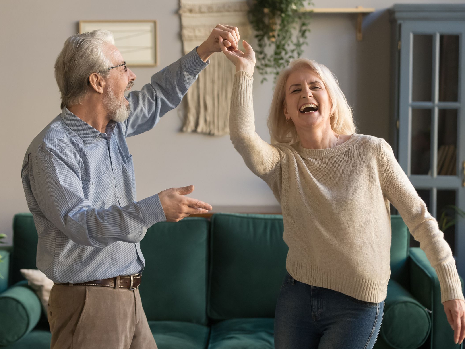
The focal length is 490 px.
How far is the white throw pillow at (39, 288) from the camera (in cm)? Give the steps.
Edges: (20, 269), (47, 312)
Physical span ≈ 25.3 cm
Span in pixels = √((47 − 20)² + (312 − 269)²) = 51 px
Distance = focal length × physical span ÷ span in pixels = 490 × 25.3 ÷ 51 = 243.1 cm
